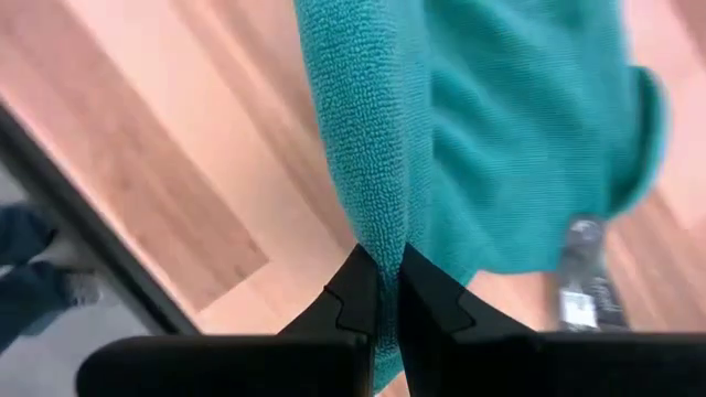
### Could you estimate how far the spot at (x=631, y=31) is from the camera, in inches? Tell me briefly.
Along the camera's viewing axis, the spot at (x=631, y=31) is 6.4in out.

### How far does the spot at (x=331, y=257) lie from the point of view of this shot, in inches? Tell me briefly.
In camera coordinates, the spot at (x=331, y=257) has a depth of 6.8in.

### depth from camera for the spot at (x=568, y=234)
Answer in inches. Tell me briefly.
The range from the camera to the spot at (x=568, y=234) is 6.7in.

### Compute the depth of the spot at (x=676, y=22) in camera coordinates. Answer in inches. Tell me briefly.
In camera coordinates, the spot at (x=676, y=22) has a depth of 6.4in.

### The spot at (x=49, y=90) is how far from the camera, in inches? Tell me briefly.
The distance from the camera to the spot at (x=49, y=90) is 6.2in.

